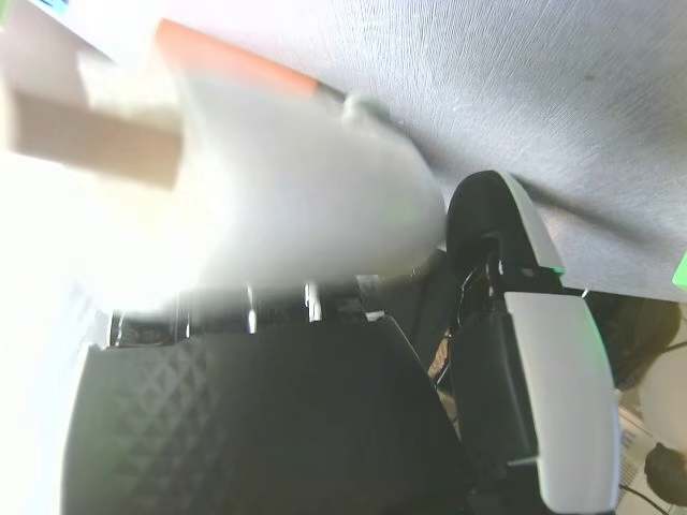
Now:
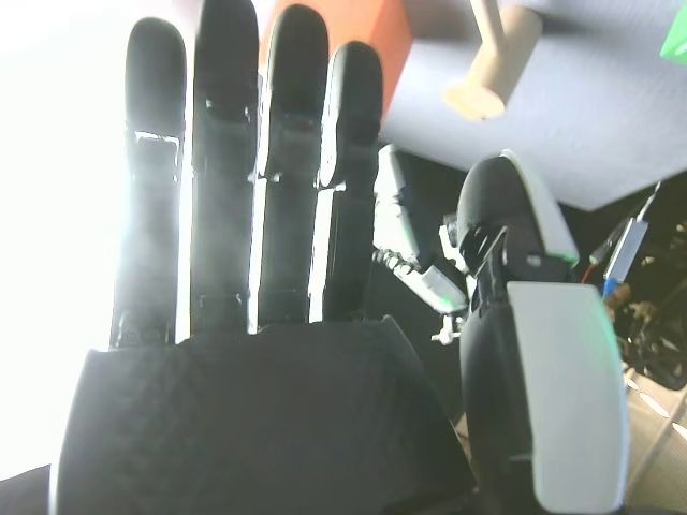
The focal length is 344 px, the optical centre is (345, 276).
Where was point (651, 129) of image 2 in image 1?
[606, 269]
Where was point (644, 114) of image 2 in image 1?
[605, 261]
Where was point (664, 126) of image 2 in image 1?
[622, 272]
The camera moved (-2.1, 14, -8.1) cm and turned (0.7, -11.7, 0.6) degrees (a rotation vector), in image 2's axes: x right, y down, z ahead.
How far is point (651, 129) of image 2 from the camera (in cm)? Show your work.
In image 1: (606, 269)
Lens distortion: too large to triangulate
Depth ~ 31.7 cm
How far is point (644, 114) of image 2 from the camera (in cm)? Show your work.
In image 1: (605, 261)
Lens distortion: too large to triangulate
Depth ~ 30.0 cm
